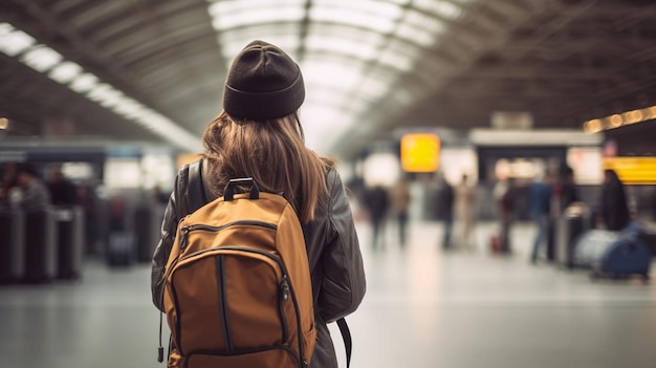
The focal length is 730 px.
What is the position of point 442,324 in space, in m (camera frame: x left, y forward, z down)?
(-1.06, 6.73, 1.30)

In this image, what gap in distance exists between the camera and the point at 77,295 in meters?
8.94

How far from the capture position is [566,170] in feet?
41.2

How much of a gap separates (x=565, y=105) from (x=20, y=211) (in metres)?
33.3

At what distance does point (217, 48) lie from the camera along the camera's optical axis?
32.0 m

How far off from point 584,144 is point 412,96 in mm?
15957

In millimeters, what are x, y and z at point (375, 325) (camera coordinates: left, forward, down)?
(-441, 6730, 1307)

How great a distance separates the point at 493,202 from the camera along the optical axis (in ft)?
99.5

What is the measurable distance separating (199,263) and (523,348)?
4.40 meters

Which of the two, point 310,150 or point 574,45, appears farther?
point 574,45

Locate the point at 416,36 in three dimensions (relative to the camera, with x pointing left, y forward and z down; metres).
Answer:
(-3.60, 29.58, -6.00)

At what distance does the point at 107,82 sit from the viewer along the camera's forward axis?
3089 centimetres

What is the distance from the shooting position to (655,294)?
9047 millimetres

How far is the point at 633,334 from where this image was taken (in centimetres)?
612

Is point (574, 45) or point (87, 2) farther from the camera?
point (574, 45)

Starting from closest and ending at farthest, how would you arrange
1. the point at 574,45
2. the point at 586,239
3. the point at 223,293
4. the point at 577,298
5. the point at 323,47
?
the point at 223,293 < the point at 577,298 < the point at 586,239 < the point at 574,45 < the point at 323,47

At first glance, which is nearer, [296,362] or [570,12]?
[296,362]

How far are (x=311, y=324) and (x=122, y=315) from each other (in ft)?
19.2

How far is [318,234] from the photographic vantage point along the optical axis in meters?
2.01

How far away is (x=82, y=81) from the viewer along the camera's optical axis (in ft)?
98.9

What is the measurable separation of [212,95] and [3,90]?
35.4 meters

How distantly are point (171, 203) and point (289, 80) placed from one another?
0.50m

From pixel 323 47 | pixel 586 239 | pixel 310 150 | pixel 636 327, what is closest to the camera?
pixel 310 150
